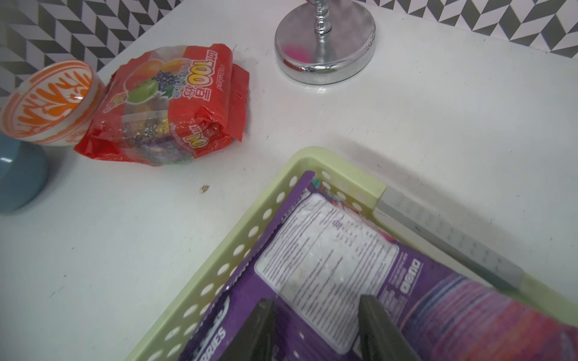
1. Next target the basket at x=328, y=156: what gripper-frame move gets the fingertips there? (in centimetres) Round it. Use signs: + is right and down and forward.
[+2, -4, +8]
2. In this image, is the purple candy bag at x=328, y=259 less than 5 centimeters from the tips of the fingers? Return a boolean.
True
